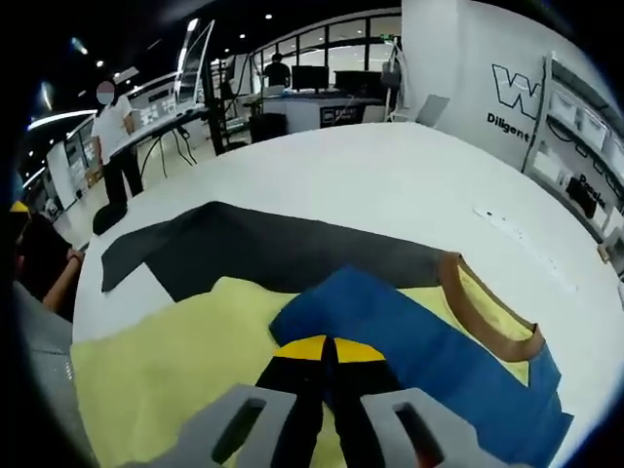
[request] What's the difference between how far point (334, 76) is and how far the brown collar at (487, 317) is from the camera (inches)? No need to be exact. Say it as you would aloud.
[reply] One hundred eight inches.
[request] What's the difference between how far the white table at (390, 185) is and how far the dark grey template at (253, 249) is from the camera (inches)? No need to be exact. Say it as you would aloud.
[reply] Four inches.
[request] What's the difference between how far point (246, 147) is and how far point (238, 283) is from the camera (inches)? No need to be exact. Say it as you would aloud.
[reply] Twelve inches.
[request] What's the difference between how far point (396, 75) is and how far point (271, 321) is from the camera (inches)? No need to be exact. Say it as you would aloud.
[reply] Fifty-seven inches.
[request] So how much further back is point (287, 152) than point (433, 364), then (inches)? No need to be exact. Say it as you would aloud.
[reply] Eleven inches.
